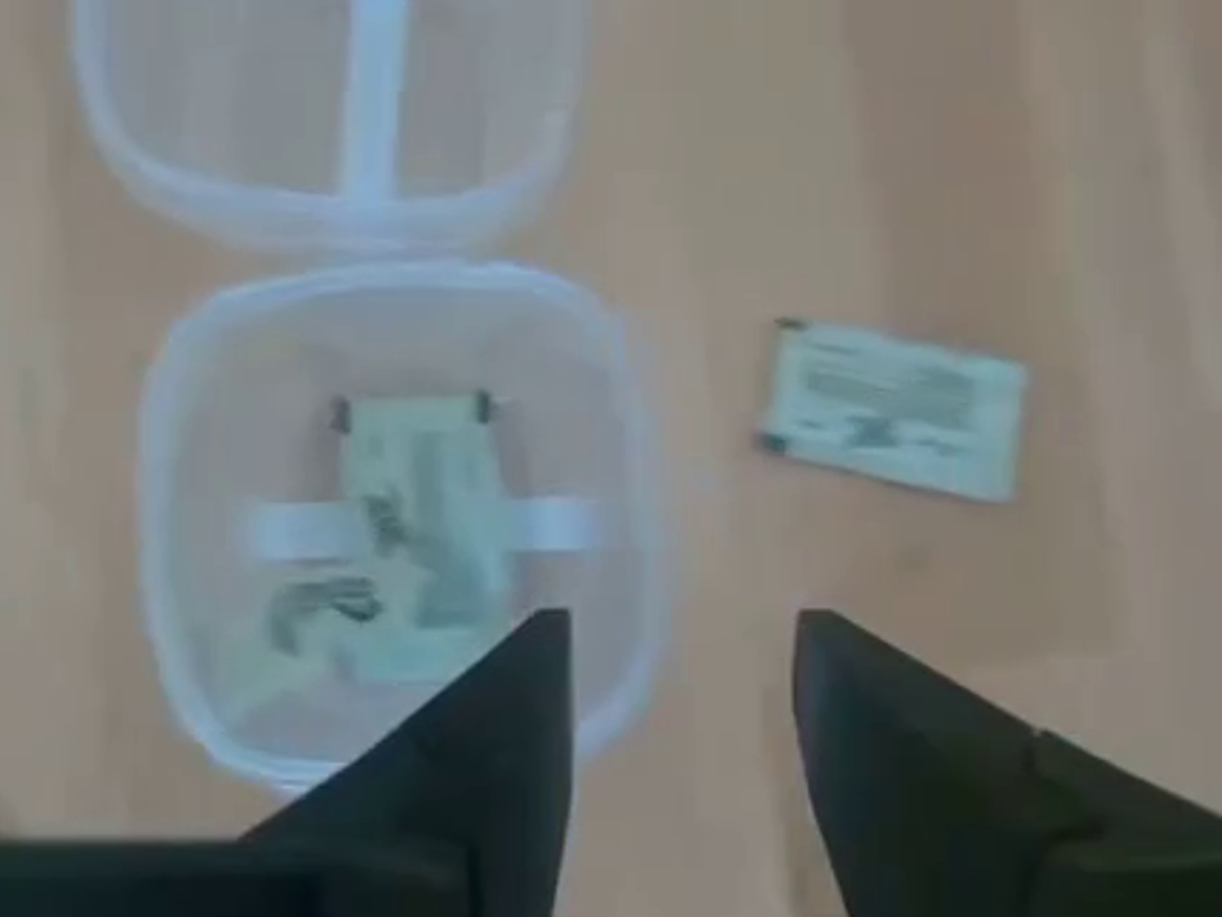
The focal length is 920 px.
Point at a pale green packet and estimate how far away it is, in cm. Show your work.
Position in the image: (900, 412)
Opposite edges: (884, 477), (913, 343)
Apparent size = √((913 - 884)² + (477 - 343)²) = 137 px
Real size ≈ 3.5 cm
Distance from the camera = focal length · real size / apparent size = 920 · 3.5 / 137 = 23.5 cm
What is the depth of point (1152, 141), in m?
0.244
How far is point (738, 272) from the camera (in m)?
0.223
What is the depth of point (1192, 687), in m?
0.232
